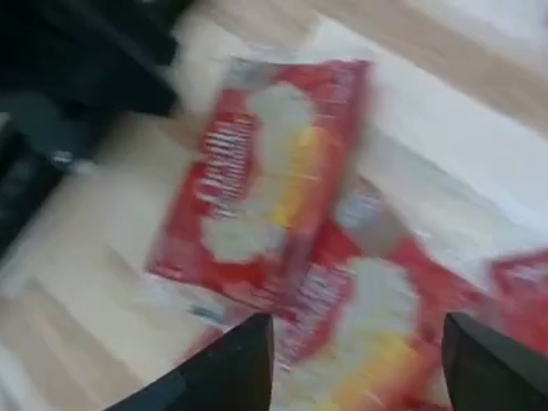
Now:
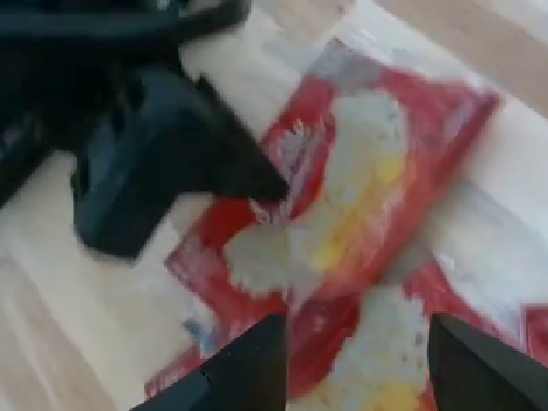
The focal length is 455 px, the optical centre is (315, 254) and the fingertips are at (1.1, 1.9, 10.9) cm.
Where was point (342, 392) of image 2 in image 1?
[345, 347]
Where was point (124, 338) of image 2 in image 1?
[148, 332]
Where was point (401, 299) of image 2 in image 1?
[387, 268]
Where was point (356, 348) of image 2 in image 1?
[353, 311]
